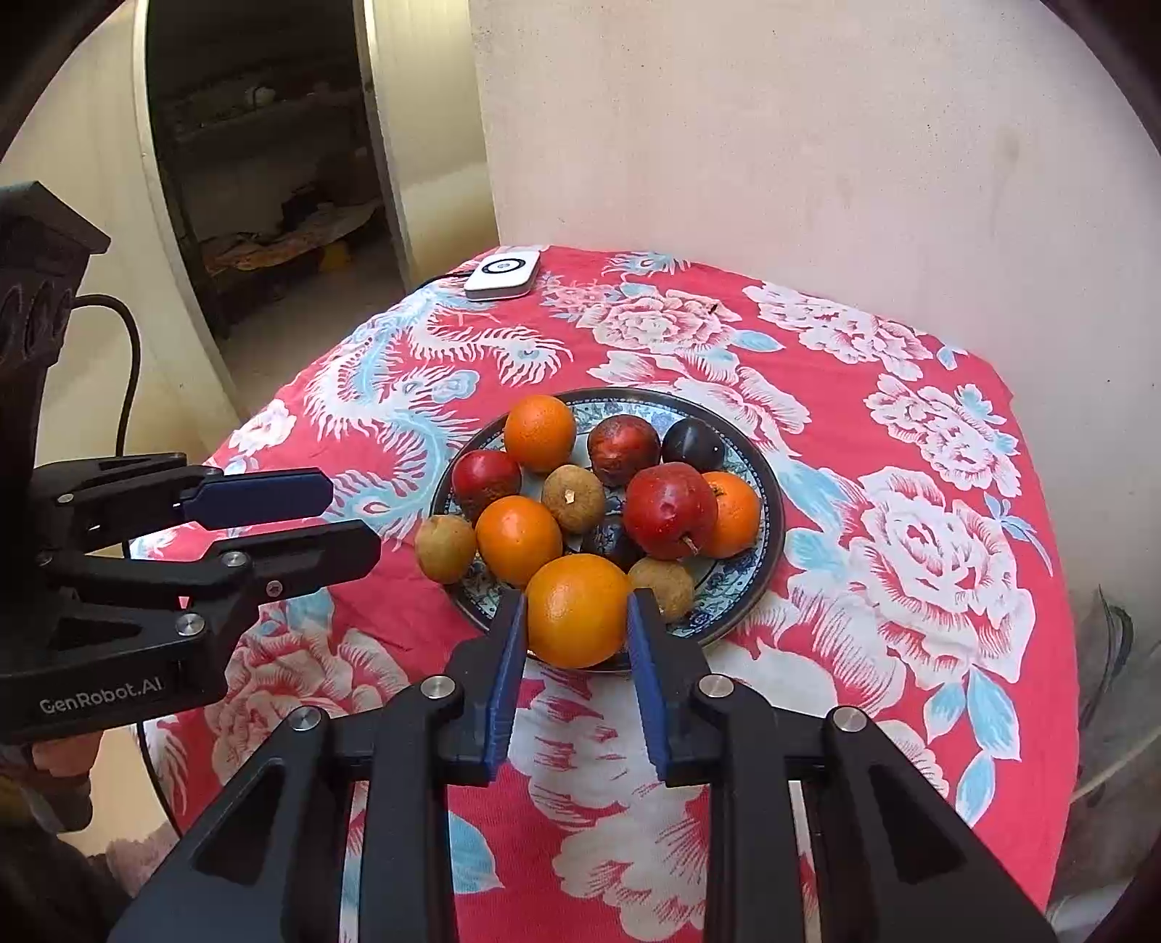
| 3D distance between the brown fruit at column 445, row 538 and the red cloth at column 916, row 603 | 19.5 centimeters |
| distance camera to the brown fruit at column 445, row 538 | 14.8 centimeters |
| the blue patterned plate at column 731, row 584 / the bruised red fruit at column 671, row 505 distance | 4.8 centimeters |
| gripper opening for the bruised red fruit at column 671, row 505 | 3.1 centimeters |
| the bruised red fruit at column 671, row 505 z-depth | 13.7 centimeters |
